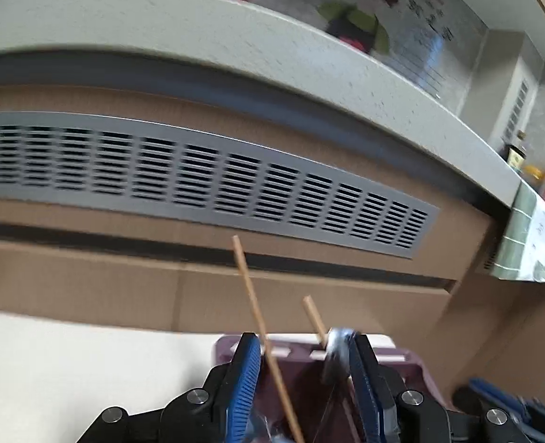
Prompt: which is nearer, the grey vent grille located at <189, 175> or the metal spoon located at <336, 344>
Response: the metal spoon

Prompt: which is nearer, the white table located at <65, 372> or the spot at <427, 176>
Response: the white table located at <65, 372>

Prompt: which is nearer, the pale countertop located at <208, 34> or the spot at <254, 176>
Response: the pale countertop located at <208, 34>

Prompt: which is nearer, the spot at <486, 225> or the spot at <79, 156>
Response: the spot at <79, 156>

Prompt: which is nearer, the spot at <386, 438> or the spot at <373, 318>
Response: the spot at <386, 438>

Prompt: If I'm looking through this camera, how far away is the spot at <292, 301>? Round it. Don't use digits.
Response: thirty-four centimetres

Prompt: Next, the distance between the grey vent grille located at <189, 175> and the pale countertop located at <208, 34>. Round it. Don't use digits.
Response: twelve centimetres

